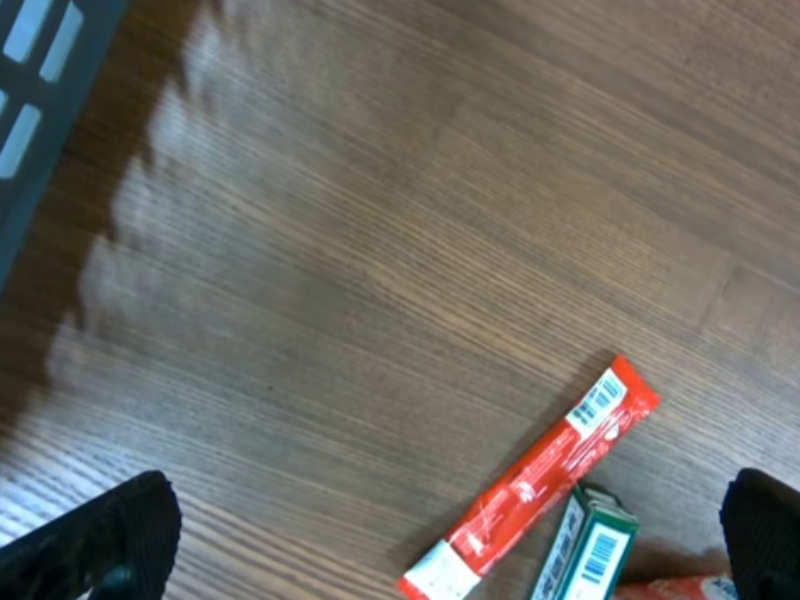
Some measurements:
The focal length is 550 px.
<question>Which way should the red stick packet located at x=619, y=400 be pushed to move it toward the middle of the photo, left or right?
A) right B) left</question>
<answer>B</answer>
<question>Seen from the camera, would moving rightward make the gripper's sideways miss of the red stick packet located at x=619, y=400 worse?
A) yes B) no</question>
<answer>B</answer>
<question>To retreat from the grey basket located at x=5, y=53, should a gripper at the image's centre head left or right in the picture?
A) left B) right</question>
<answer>B</answer>
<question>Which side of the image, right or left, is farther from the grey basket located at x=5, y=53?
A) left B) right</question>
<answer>B</answer>
